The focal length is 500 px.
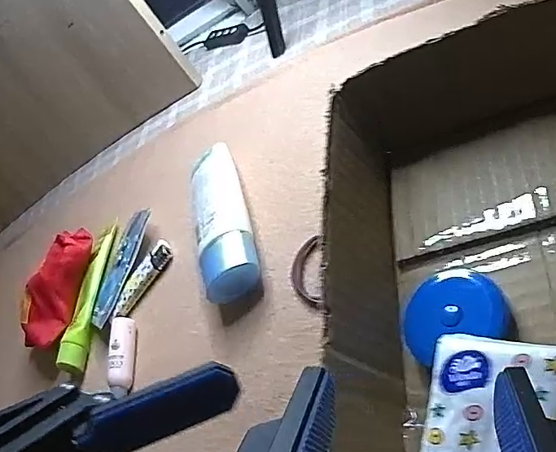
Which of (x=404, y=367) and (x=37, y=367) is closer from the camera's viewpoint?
(x=404, y=367)

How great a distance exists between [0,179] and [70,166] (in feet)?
0.524

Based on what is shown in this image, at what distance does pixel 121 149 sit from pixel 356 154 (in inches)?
15.95

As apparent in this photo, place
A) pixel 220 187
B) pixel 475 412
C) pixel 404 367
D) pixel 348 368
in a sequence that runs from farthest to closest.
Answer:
pixel 220 187, pixel 404 367, pixel 348 368, pixel 475 412

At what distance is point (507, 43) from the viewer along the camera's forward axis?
0.229 meters

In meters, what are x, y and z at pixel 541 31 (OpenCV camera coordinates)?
(0.128, -0.103, 0.218)

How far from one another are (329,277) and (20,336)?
0.494 m

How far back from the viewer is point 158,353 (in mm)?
358

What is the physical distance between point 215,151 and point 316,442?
321mm

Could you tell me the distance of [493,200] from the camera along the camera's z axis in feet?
0.783

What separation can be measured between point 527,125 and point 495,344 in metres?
0.139

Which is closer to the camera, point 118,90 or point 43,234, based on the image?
point 118,90

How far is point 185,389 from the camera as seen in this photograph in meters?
0.174

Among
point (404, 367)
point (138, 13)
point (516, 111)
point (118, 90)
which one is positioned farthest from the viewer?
point (118, 90)

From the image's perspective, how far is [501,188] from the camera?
0.239 m

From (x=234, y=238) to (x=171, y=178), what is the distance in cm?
17.0

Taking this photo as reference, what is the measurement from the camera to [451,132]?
277 millimetres

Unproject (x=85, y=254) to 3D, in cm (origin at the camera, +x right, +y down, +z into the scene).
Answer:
(-18.9, 2.5, 46.4)

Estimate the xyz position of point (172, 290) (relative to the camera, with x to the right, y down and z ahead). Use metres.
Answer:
(-0.082, 0.048, 0.380)

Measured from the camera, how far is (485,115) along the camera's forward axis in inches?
10.45

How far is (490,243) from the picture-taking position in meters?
0.229

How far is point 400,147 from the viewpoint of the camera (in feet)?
0.961

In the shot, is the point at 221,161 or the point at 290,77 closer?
the point at 221,161
